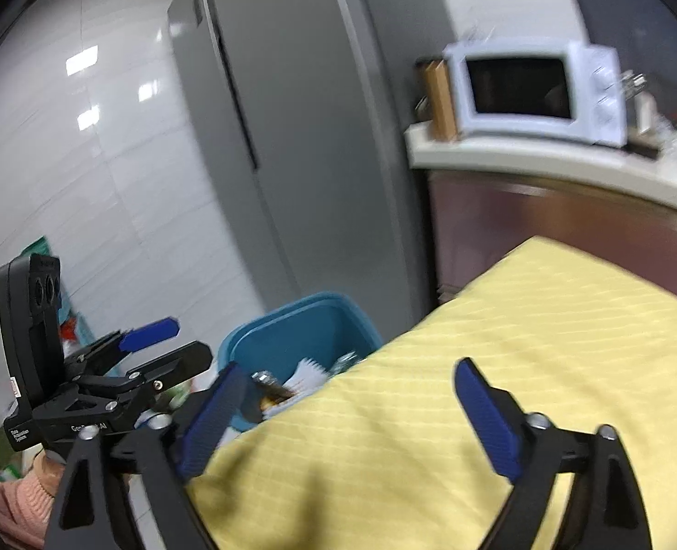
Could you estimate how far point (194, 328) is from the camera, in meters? approximately 1.276 m
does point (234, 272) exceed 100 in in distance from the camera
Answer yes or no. no
